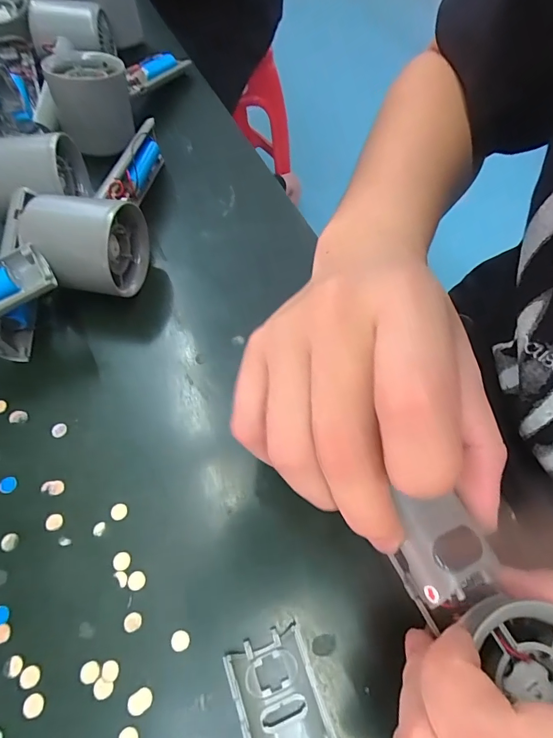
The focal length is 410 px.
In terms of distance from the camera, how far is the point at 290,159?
1.421 metres

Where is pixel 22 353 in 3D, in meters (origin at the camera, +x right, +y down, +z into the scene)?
(-0.153, -0.010, 0.245)

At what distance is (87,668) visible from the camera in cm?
17.7

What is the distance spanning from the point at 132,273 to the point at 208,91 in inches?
9.42

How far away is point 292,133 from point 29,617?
147.4 centimetres

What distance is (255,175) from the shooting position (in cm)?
32.8

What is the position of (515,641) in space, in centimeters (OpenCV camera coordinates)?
(8.5, 9.7, 14.5)

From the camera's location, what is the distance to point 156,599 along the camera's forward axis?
19.1 cm

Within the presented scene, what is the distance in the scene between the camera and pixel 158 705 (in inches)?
6.77

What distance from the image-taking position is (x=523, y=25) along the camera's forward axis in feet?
0.740

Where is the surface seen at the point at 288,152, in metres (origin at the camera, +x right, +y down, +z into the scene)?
(0.042, -0.743, 1.394)

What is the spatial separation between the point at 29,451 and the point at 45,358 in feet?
0.195

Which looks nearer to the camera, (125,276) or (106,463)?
(106,463)

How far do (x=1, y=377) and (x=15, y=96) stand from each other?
246 mm

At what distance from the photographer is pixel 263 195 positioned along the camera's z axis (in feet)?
1.029

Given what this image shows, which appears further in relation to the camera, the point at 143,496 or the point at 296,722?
the point at 143,496

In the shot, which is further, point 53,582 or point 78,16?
point 78,16

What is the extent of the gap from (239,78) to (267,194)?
2.775 feet

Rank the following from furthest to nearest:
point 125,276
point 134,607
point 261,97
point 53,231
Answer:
point 261,97 > point 125,276 > point 53,231 > point 134,607

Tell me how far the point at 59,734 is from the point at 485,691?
169 millimetres

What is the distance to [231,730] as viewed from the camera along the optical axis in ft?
0.554

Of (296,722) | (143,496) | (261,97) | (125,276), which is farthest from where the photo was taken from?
(261,97)

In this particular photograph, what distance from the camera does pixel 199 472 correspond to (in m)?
0.219
